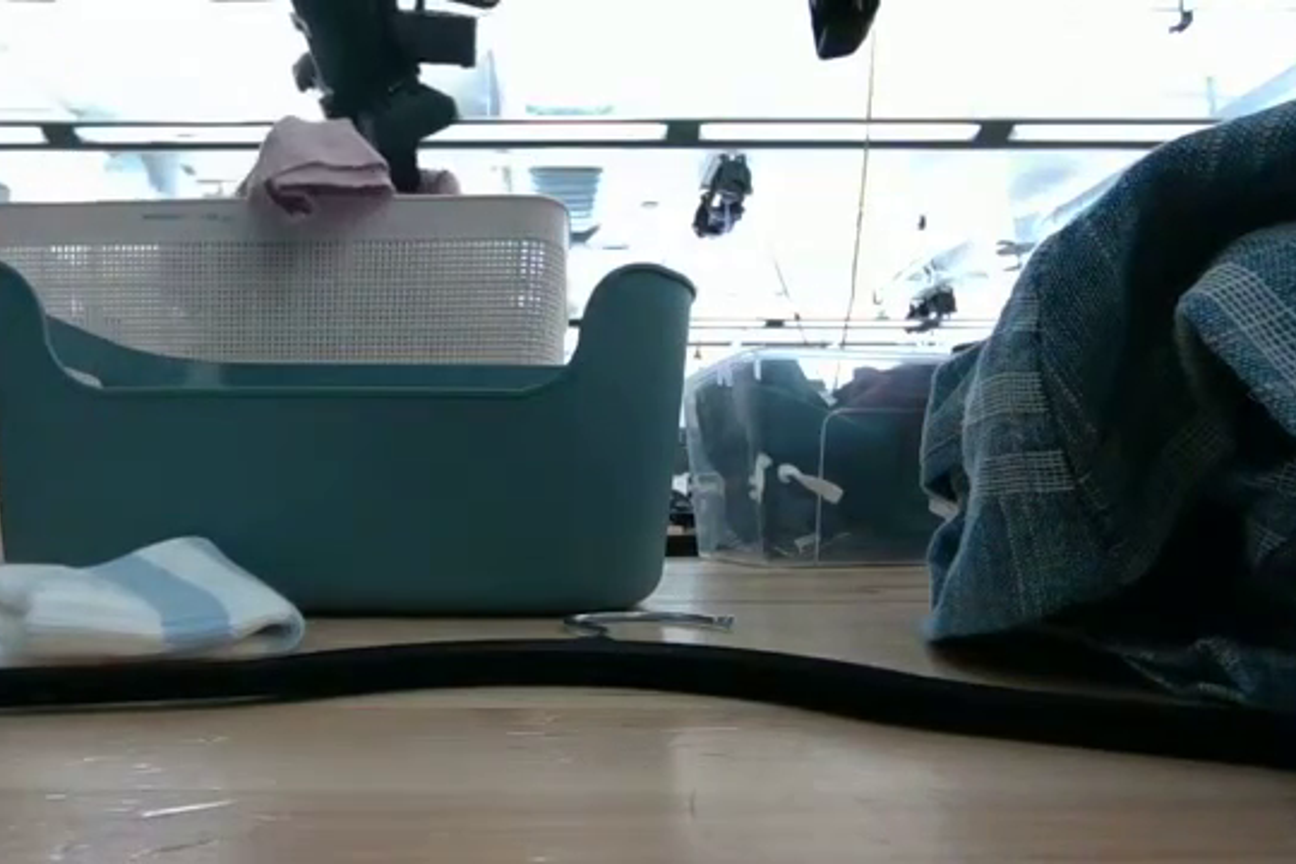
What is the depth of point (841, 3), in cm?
41.8
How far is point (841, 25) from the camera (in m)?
0.393
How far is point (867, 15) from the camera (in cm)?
38.8
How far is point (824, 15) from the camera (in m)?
0.422
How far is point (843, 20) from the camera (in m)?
0.390
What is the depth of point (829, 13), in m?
0.422
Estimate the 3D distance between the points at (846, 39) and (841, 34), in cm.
0.7
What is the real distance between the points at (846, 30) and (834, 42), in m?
0.010
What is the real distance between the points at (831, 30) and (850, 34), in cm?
1.4
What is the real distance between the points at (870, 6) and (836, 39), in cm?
2.2
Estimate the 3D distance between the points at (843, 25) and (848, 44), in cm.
2.1
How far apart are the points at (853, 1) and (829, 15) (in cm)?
1.9
